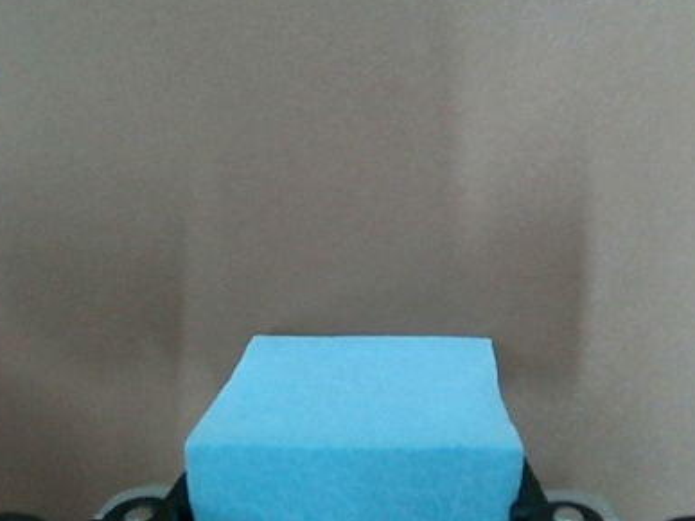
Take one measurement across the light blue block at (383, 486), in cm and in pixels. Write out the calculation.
Physical span ≈ 5.2 cm
Opposite edges: (189, 486), (518, 486)
Span in the image = 518 - 189 = 329 px
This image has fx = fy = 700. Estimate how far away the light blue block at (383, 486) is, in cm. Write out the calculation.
Depth = focal length × physical span / span in the image = 700 × 5.2 / 329 = 11.1 cm
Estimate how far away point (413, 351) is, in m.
0.161
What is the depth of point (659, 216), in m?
0.168
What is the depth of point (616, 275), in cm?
17.0
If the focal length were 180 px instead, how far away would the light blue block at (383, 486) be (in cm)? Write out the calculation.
Depth = focal length × physical span / span in the image = 180 × 5.2 / 329 = 2.8 cm
